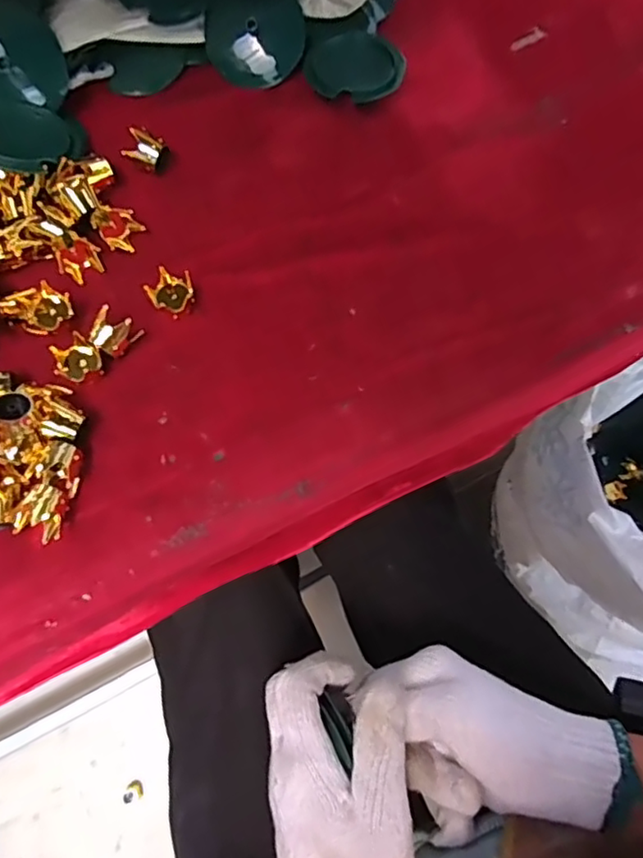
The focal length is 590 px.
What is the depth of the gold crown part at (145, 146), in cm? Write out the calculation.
Endpoints: (121, 150), (164, 170)
Physical span: about 3.3 cm
Apparent span = sqrt((164 - 121)^2 + (170 - 150)^2) = 47 px
Depth = focal length * physical span / apparent span = 590 * 3.3 / 47 = 41.4 cm
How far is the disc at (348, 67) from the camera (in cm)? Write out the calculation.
Endpoints: (302, 67), (406, 67)
Physical span: about 7.9 cm
Apparent span = 406 - 302 = 104 px
Depth = focal length * physical span / apparent span = 590 * 7.9 / 104 = 44.8 cm
